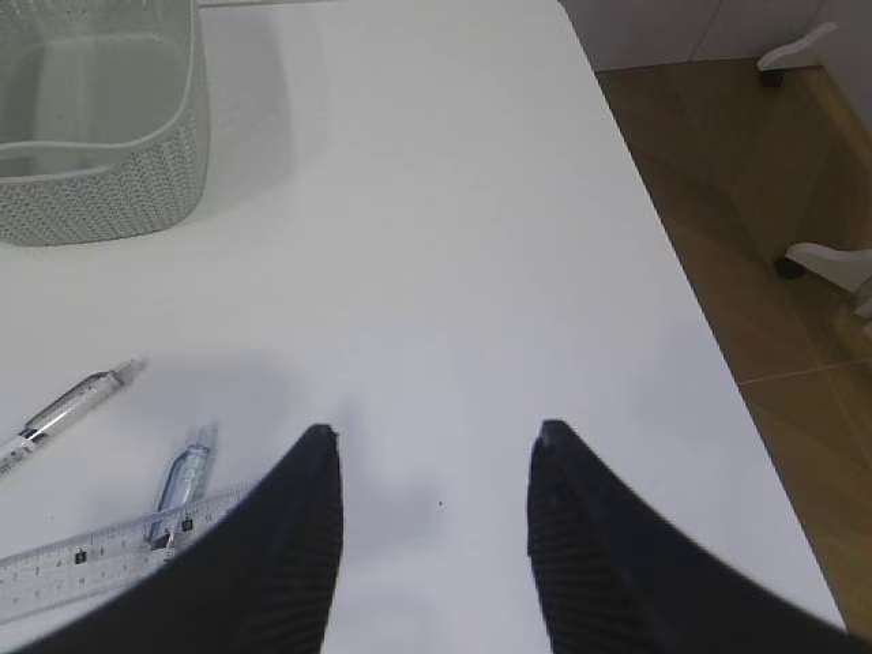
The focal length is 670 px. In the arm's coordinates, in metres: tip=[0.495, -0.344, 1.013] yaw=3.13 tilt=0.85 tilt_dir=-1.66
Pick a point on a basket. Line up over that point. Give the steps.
Basket: at (94, 123)
Spot straight below the gripper: (387, 542)
Offset right in the image ~ -0.195 m
Offset up in the image ~ 0.266 m
Image right, in the arm's axes = (cos(yaw), sin(yaw)) = (cos(3.13), sin(3.13)) = (-1.000, 0.012)
Image up, in the arm's axes = (-sin(yaw), cos(yaw)) = (-0.012, -1.000)
Move = offset right * image right + offset up * image up = -0.195 * (-1.000, 0.012) + 0.266 * (-0.012, -1.000) = (0.192, -0.268) m
New position = tip + move = (0.495, -0.344) + (0.192, -0.268) = (0.687, -0.612) m
Distance to move = sqrt(0.192**2 + (-0.268)**2) = 0.330 m
Lined up already (within 0.02 m)? 0.330 >= 0.02, so no
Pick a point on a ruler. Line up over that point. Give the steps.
Ruler: at (83, 564)
Spot straight below the gripper: (387, 542)
Offset right in the image ~ -0.141 m
Offset up in the image ~ -0.009 m
Image right, in the arm's axes = (cos(yaw), sin(yaw)) = (cos(3.13), sin(3.13)) = (-1.000, 0.012)
Image up, in the arm's axes = (-sin(yaw), cos(yaw)) = (-0.012, -1.000)
Move = offset right * image right + offset up * image up = -0.141 * (-1.000, 0.012) + (-0.009) * (-0.012, -1.000) = (0.141, 0.007) m
New position = tip + move = (0.495, -0.344) + (0.141, 0.007) = (0.636, -0.337) m
Distance to move = sqrt(0.141**2 + 0.007**2) = 0.141 m
Lined up already (within 0.02 m)? 0.141 >= 0.02, so no
